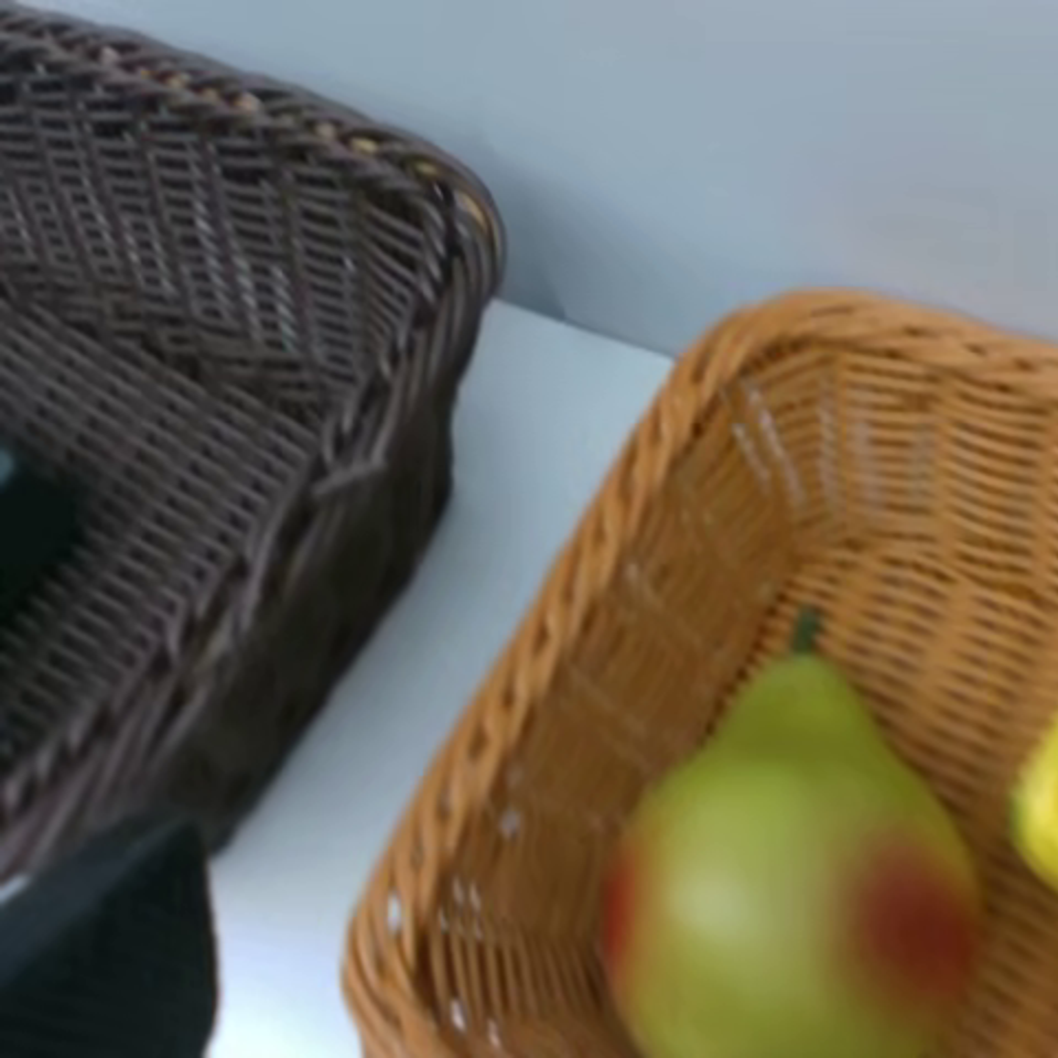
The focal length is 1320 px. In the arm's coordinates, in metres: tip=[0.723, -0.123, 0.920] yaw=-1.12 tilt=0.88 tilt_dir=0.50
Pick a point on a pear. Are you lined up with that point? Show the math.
Pear: pixel (794, 862)
Spot straight below the gripper: (773, 1049)
Gap right in the image ≈ 0.005 m
Gap up in the image ≈ 0.029 m
Image right, in the arm's axes = (cos(yaw), sin(yaw)) = (cos(-1.12), sin(-1.12)) = (0.436, -0.900)
Image up, in the arm's axes = (-sin(yaw), cos(yaw)) = (0.900, 0.436)
Move = gap right × image right + gap up × image up = 0.005 × (0.436, -0.900) + 0.029 × (0.900, 0.436) = (0.028, 0.008) m
Target = tip + move = (0.723, -0.123) + (0.028, 0.008) = (0.751, -0.115) m
Distance to move = √(0.028² + 0.008²) = 0.029 m
Lined up (within 0.02 m)? 0.029 ≥ 0.02, so no
